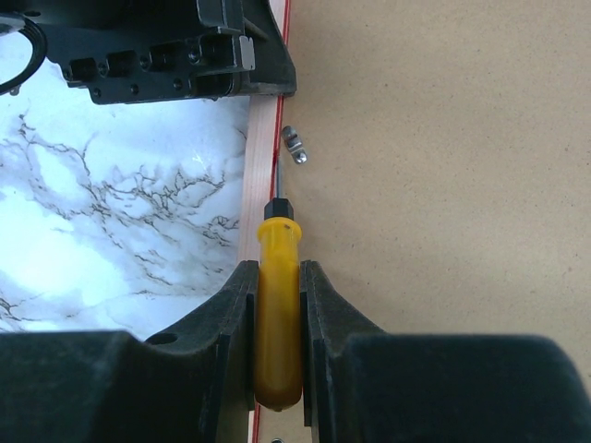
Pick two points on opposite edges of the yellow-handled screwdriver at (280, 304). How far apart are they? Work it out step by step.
Real span ≈ 1.1 cm
Edges: (256, 304), (299, 304)
Apparent span = 299 − 256 = 43 px
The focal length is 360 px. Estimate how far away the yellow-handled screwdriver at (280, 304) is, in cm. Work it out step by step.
Distance from the camera = focal length × real span ÷ apparent span = 360 × 1.1 ÷ 43 = 9.2 cm
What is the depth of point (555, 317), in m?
0.18
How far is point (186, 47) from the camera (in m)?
0.11
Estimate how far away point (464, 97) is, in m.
0.19
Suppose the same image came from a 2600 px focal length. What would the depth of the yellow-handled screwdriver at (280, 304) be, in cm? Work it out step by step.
Distance from the camera = focal length × real span ÷ apparent span = 2600 × 1.1 ÷ 43 = 66.5 cm
